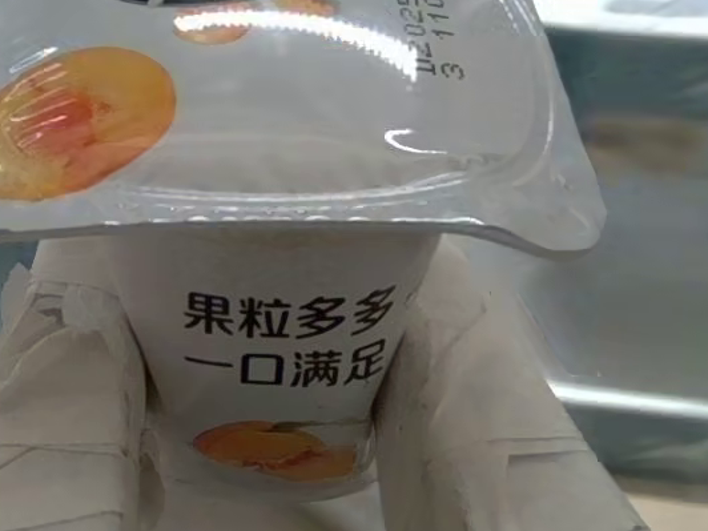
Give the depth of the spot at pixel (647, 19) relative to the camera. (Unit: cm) Around 57.8 cm.
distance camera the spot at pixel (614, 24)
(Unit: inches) Estimated at 22.4 in.
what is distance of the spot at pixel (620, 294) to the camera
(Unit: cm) Looks like 78.7 cm.
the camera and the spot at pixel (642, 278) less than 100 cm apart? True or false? true
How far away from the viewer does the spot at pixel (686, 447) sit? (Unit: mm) Roughly 586 mm.
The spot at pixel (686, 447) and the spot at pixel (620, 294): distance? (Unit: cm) Straight line: 22.1 cm.
